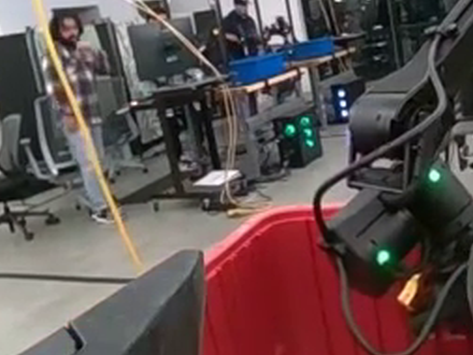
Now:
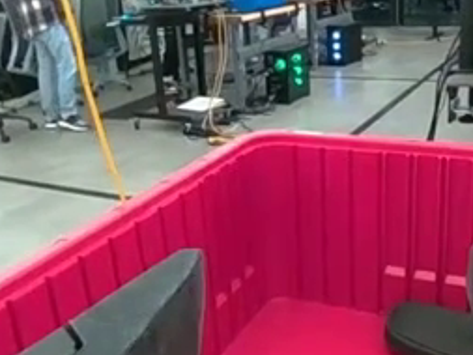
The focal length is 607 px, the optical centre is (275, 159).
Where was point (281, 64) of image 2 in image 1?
[291, 129]
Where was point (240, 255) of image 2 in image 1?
[269, 333]
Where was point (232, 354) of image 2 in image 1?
out of view
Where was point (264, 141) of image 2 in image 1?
[277, 218]
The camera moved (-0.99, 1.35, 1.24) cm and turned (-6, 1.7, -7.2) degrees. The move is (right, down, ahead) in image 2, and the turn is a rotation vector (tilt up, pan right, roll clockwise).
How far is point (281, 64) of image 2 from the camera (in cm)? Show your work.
Same point in image 1: (291, 129)
Lens distortion: small
Without the rotation = (291, 129) rotated by (6, -1.7, 7.2) degrees = (281, 66)
Shift in y = 66 - 64 = 2 px, too small to triangulate
Estimated depth: about 511.4 cm
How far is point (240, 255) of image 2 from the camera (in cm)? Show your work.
Same point in image 1: (269, 333)
Lens distortion: small
Without the rotation = (269, 333) rotated by (6, -1.7, 7.2) degrees = (234, 263)
Shift in y = 263 - 255 = 8 px, too small to triangulate
Estimated depth: about 61.0 cm
